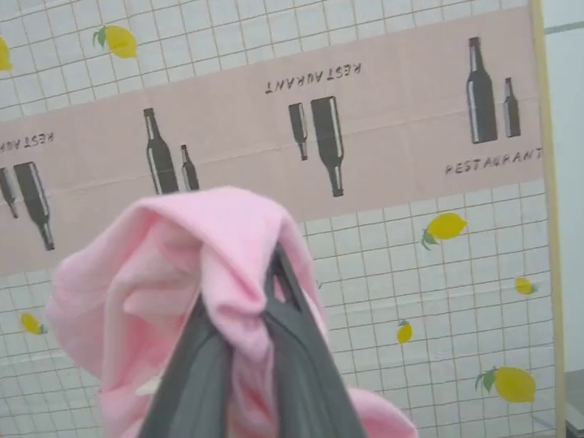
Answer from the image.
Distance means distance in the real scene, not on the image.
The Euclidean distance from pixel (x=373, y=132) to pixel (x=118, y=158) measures 480 mm.
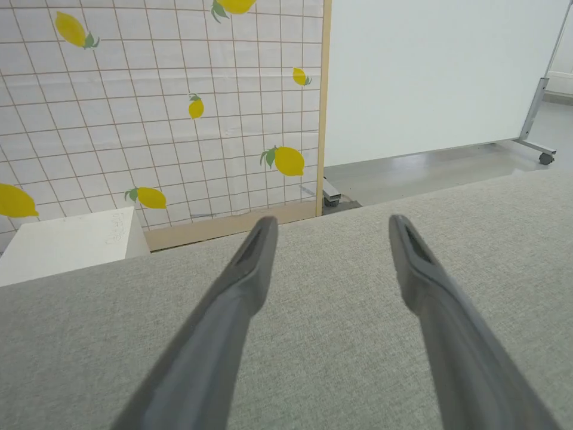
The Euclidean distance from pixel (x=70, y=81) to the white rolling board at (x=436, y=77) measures 1045 mm.
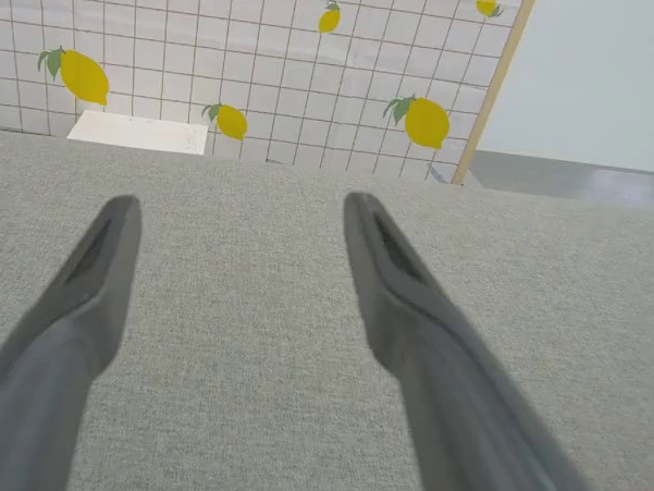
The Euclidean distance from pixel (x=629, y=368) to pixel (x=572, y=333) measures 29 mm.
